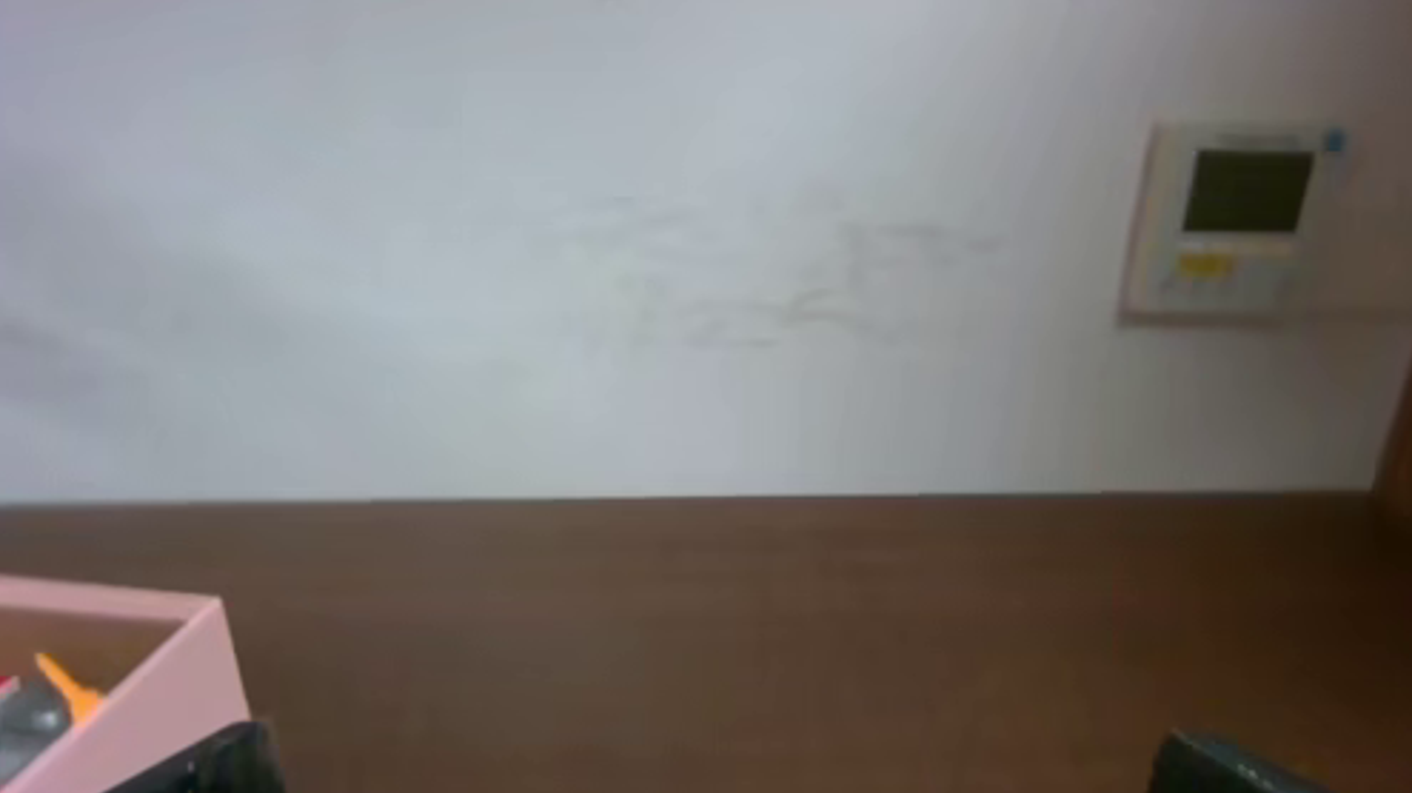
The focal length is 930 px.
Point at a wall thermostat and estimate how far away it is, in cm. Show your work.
Pixel: (1239, 178)
Edge pixels: (1235, 126), (1235, 318)
Apparent size = 318 − 126 = 192 px
Real size ≈ 12.7 cm
Distance = focal length × real size / apparent size = 930 × 12.7 / 192 = 61.5 cm
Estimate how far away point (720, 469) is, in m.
0.66
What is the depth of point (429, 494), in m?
0.65
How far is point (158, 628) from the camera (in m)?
0.34
